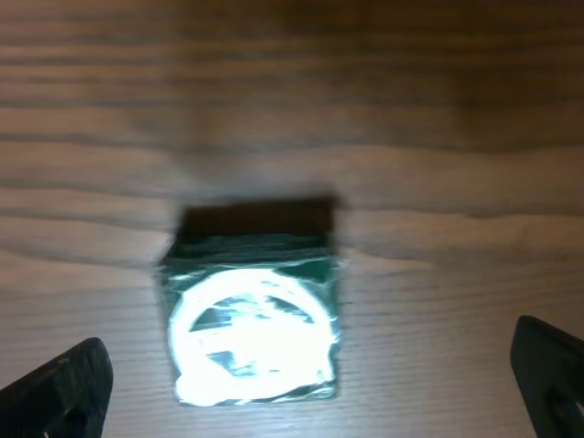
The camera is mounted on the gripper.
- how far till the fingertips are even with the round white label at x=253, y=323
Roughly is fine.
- 4 cm
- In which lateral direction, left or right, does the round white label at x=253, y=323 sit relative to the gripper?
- left
